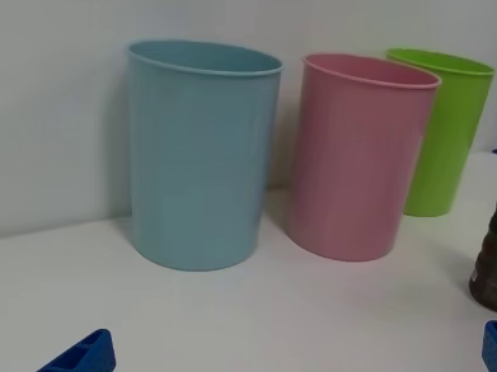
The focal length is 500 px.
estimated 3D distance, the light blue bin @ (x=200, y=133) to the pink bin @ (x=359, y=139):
16 cm.
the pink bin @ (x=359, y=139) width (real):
13 cm.
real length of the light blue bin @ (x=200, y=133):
24 cm.
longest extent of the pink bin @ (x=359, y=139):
25 cm.
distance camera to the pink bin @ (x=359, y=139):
50 cm.
